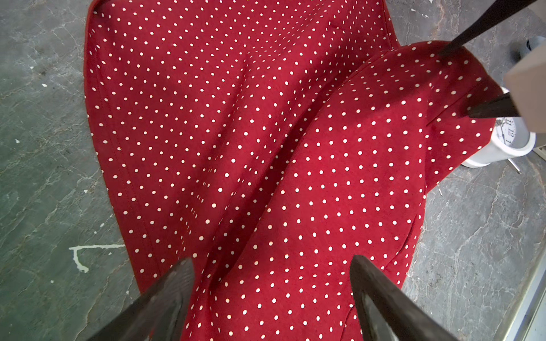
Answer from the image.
Q1. I want to know how far pixel (68, 118) is from the camera. Reply in plain English.
A1. 19.3 cm from the camera.

Q2. What's nearer the camera in this picture, pixel (340, 22) or pixel (239, 143)? Reply in plain English.
A2. Pixel (239, 143) is closer to the camera.

Q3. Compared with pixel (448, 15), is pixel (172, 214) closer to the camera? Write 1 for yes and 0 for no.
A3. 1

